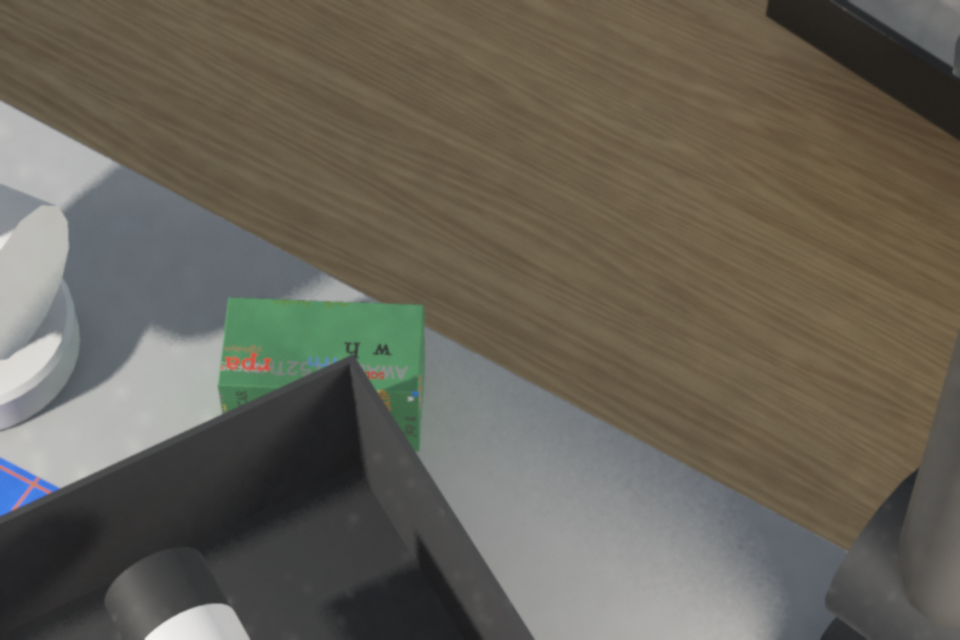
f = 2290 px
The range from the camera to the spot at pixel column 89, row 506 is one hundred thirty centimetres.
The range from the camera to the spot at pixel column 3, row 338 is one hundred thirty-seven centimetres.
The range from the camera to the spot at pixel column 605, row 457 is one hundred forty-three centimetres.
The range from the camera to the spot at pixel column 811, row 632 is one hundred thirty-six centimetres.
